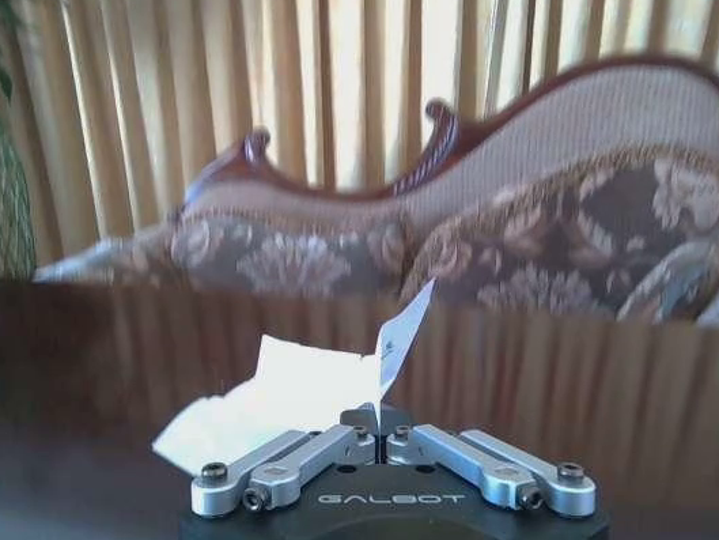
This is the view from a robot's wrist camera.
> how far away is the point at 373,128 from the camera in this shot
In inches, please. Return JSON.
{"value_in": 83.4}
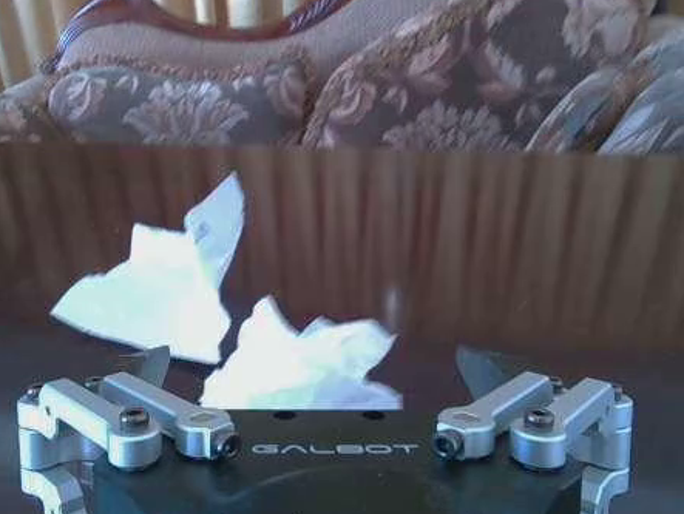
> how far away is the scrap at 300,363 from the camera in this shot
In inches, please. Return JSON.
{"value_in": 9.9}
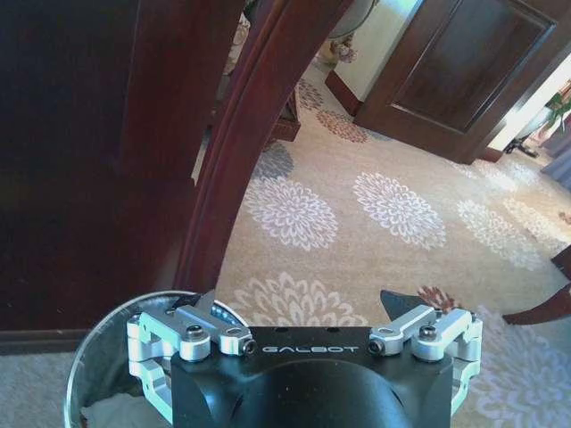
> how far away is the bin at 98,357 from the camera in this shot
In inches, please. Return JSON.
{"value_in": 17.7}
